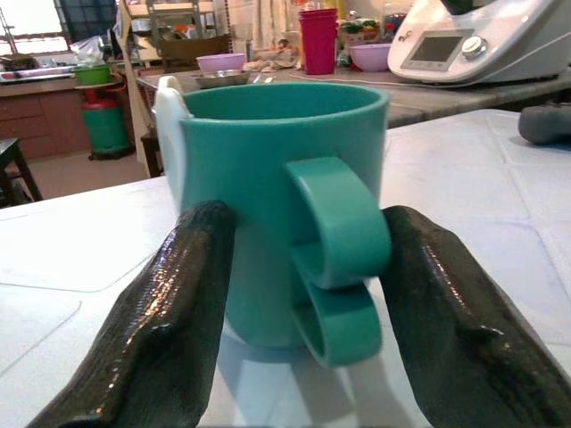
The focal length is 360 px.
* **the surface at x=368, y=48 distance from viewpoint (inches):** 35.2
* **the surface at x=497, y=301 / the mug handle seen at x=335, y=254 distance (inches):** 1.2
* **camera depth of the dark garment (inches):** Not found
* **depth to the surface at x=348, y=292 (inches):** 3.3
